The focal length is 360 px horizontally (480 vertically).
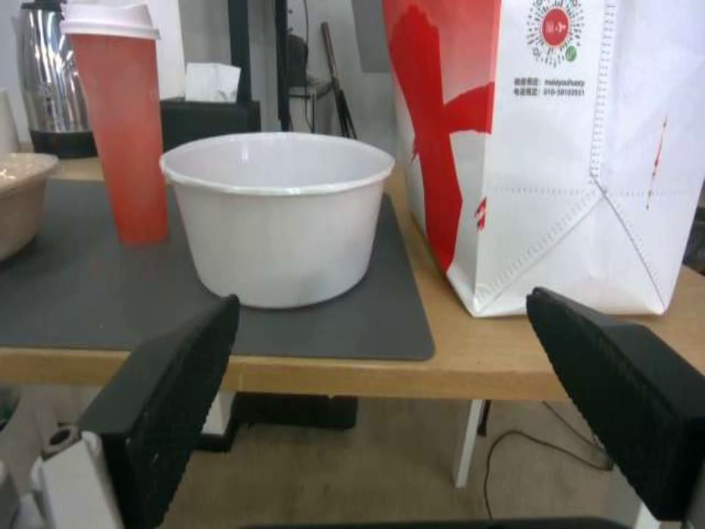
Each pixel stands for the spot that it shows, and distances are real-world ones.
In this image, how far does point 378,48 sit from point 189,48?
1171 millimetres

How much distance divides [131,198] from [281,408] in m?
1.06

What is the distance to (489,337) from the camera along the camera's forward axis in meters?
0.32

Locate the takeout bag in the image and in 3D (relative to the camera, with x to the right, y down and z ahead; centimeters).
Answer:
(559,148), at (17.9, -7.7, 30.7)

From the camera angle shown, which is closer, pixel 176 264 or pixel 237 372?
pixel 237 372

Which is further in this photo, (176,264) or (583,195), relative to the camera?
(176,264)

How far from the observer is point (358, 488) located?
119.4 centimetres

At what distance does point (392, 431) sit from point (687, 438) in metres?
1.39

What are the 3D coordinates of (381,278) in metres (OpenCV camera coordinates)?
(0.030, 0.010, 0.383)

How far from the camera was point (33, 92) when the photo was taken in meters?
0.72

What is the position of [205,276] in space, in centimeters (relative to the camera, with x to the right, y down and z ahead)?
(-14.1, 0.7, 33.7)

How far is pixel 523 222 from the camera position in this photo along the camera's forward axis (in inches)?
12.63

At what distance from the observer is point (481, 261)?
1.080 ft

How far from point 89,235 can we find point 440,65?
0.44 meters

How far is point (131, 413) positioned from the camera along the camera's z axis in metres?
0.07

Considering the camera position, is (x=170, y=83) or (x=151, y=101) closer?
(x=151, y=101)

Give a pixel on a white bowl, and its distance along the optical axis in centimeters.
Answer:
[277,216], 28.6 centimeters

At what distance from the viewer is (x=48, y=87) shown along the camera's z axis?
2.342 feet

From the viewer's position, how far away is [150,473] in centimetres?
7.4
